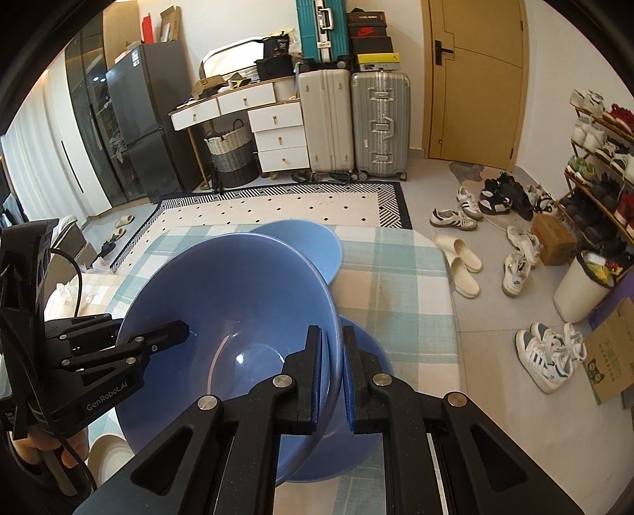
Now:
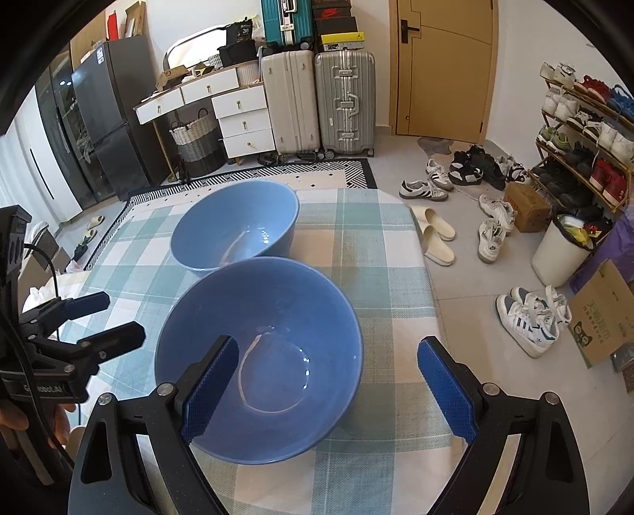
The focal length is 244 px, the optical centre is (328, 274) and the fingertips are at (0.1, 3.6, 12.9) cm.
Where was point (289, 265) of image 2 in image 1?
[332, 315]
